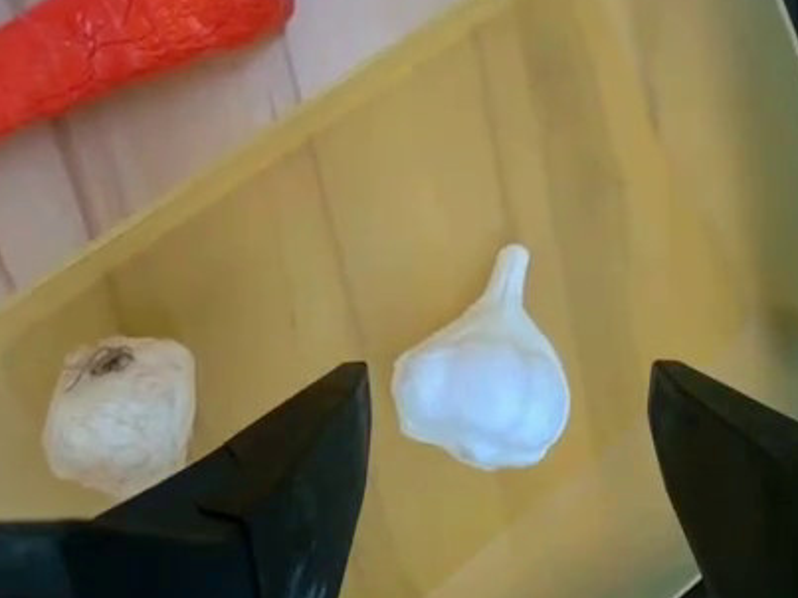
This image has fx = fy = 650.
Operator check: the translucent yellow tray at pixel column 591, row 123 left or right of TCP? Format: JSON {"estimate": "right"}
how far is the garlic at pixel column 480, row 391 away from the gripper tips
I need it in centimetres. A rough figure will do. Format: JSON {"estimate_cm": 8}
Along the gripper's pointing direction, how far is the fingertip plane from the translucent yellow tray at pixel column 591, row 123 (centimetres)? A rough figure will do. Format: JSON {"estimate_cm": 15}
